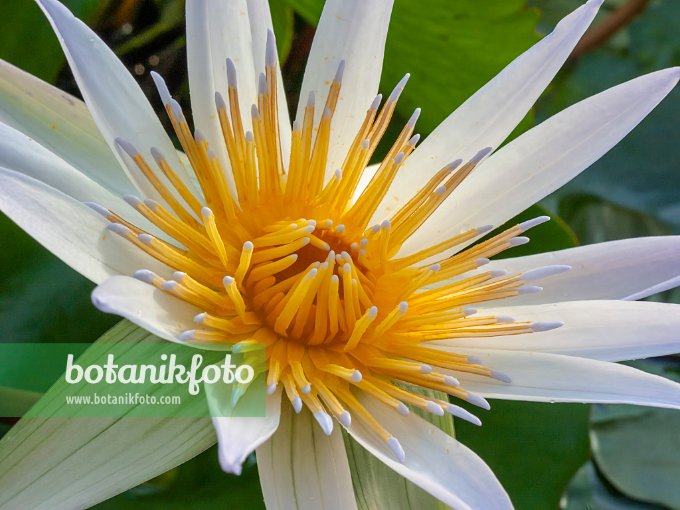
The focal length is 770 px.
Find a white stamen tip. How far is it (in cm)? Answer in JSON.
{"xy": [543, 273], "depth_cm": 9.2}
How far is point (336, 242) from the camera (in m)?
0.10
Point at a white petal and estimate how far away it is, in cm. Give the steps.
Position in the image: (146, 306)
Endpoints: (95, 288), (202, 344)
Size in pixels = sqrt((202 - 95)^2 + (344 - 288)^2) = 121 px
True size ≈ 1.2 cm
Depth = focal length * true size / size in pixels = 770 * 1.2 / 121 = 7.6 cm
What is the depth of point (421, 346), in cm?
9.3
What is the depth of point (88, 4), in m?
0.11
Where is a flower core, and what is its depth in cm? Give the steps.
Position in the image: (323, 259)
Endpoints: (119, 141), (507, 378)
Size in pixels = sqrt((507 - 119)^2 + (378 - 141)^2) = 455 px
True size ≈ 5.6 cm
Depth = focal length * true size / size in pixels = 770 * 5.6 / 455 = 9.5 cm
